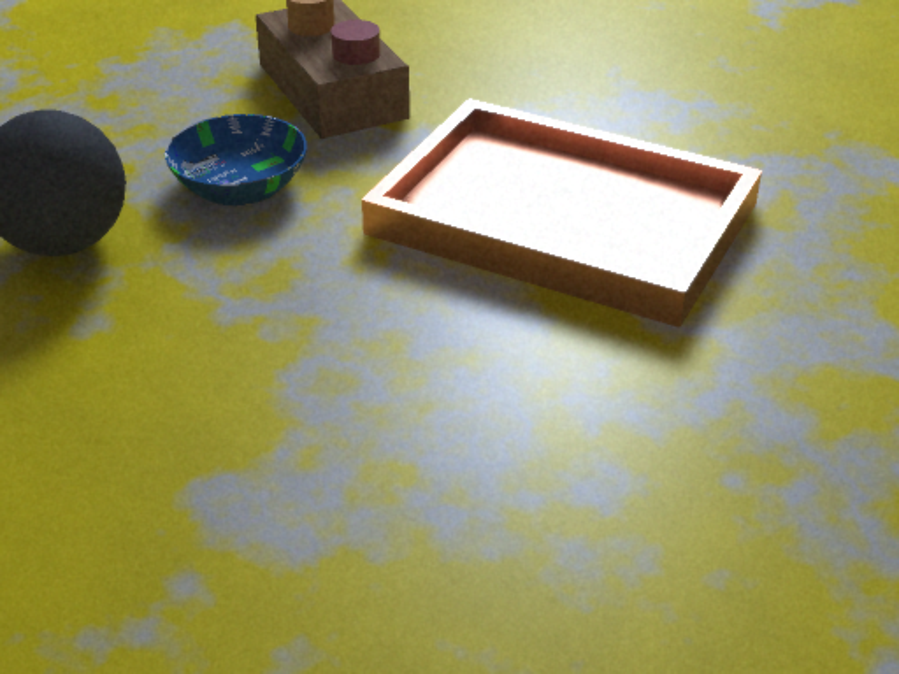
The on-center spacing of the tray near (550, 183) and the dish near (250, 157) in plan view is 14.1cm.
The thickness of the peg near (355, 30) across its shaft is 2.2cm.
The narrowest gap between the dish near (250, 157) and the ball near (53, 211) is 2.4cm.
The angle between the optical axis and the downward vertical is 52°.
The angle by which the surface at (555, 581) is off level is 0°.
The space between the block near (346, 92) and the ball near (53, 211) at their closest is 10.1cm.
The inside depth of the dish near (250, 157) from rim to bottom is 1.3cm.
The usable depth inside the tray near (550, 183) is 1.1cm.
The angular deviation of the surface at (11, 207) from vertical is 11°.
